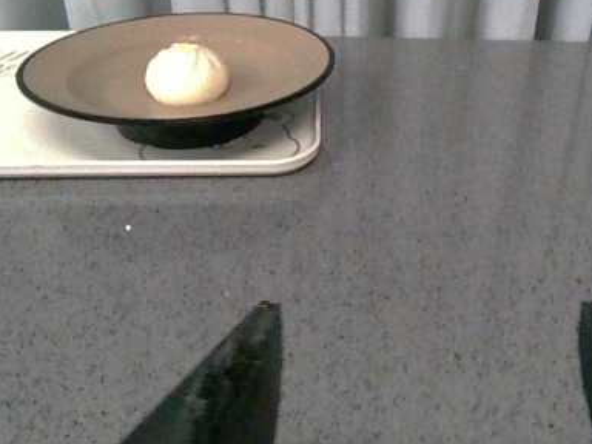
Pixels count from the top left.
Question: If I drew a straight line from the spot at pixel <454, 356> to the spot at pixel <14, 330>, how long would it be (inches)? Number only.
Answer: 8.3

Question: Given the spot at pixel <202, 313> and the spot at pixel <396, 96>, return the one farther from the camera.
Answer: spot at pixel <396, 96>

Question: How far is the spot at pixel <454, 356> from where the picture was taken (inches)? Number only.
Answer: 11.2

